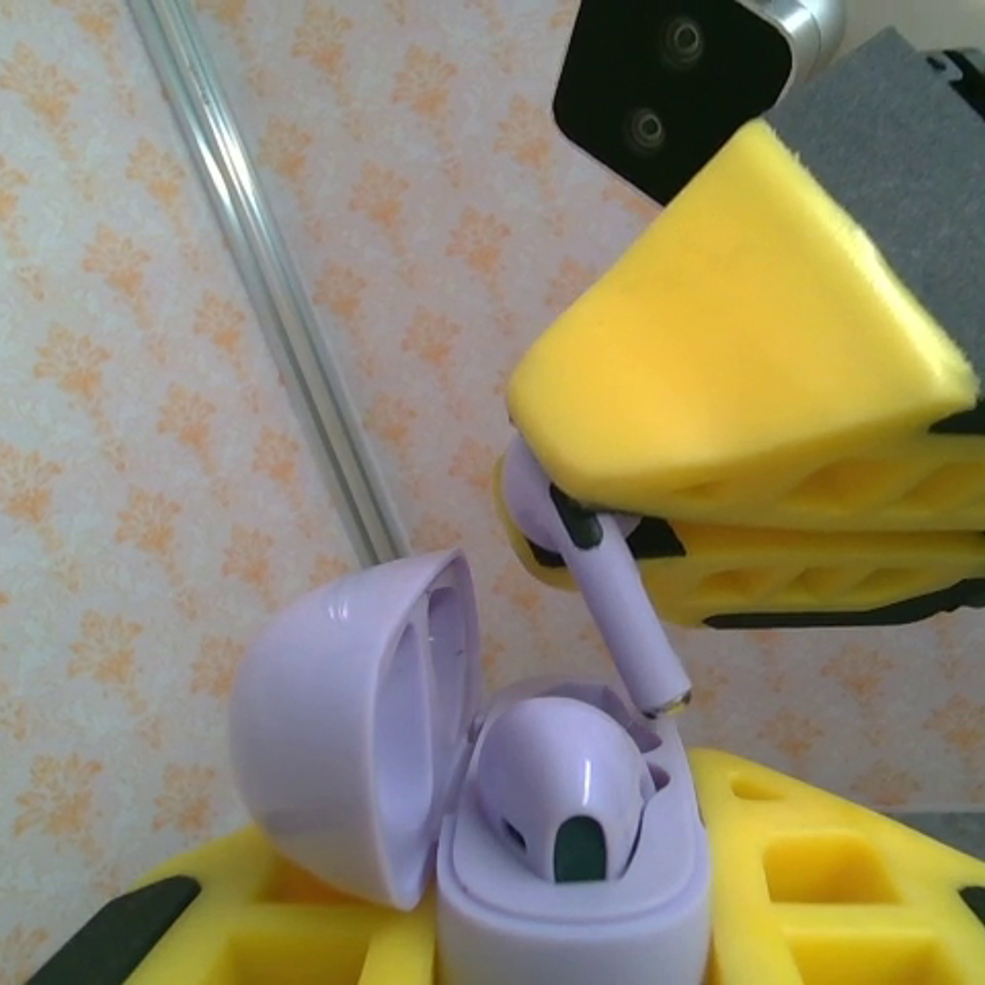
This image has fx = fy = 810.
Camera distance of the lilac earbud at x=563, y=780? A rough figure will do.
Roughly 6 cm.
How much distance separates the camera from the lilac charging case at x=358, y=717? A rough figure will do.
Roughly 6 cm from the viewpoint.
